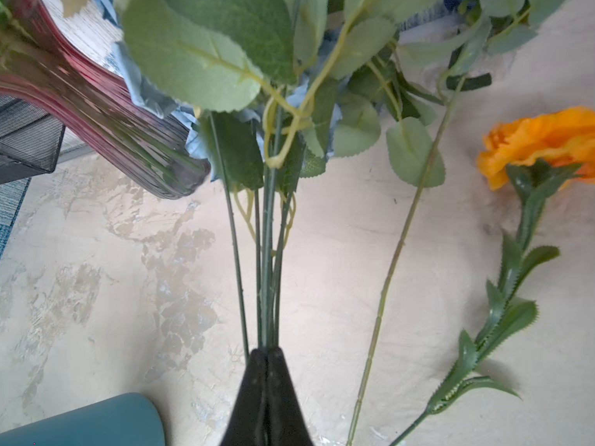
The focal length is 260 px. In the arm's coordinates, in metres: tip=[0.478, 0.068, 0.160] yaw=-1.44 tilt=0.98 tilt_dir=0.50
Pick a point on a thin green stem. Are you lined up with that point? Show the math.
Thin green stem: at (398, 250)
Where the gripper would land if lowered vertically: (351, 356)
Gap right in the image ≈ 0.048 m
Gap up in the image ≈ 0.074 m
Image right, in the arm's axes = (cos(yaw), sin(yaw)) = (cos(-1.44), sin(-1.44)) = (0.130, -0.991)
Image up, in the arm's axes = (-sin(yaw), cos(yaw)) = (0.991, 0.130)
Move = gap right * image right + gap up * image up = 0.048 * (0.130, -0.991) + 0.074 * (0.991, 0.130) = (0.080, -0.038) m
Goal = tip + move = (0.478, 0.068) + (0.080, -0.038) = (0.558, 0.030) m
Distance to move = sqrt(0.080^2 + (-0.038)^2) = 0.089 m
Lined up (within 0.02 m)? 0.089 >= 0.02, so no
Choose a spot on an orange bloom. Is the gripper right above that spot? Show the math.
Orange bloom: at (569, 136)
Where the gripper would land if lowered vertically: (351, 356)
Gap right in the image ≈ 0.146 m
Gap up in the image ≈ 0.110 m
Image right, in the arm's axes = (cos(yaw), sin(yaw)) = (cos(-1.44), sin(-1.44)) = (0.130, -0.991)
Image up, in the arm's axes = (-sin(yaw), cos(yaw)) = (0.991, 0.130)
Move = gap right * image right + gap up * image up = 0.146 * (0.130, -0.991) + 0.110 * (0.991, 0.130) = (0.128, -0.130) m
Goal = tip + move = (0.478, 0.068) + (0.128, -0.130) = (0.606, -0.062) m
Distance to move = sqrt(0.128^2 + (-0.130)^2) = 0.182 m
Lined up (within 0.02 m)? 0.182 >= 0.02, so no
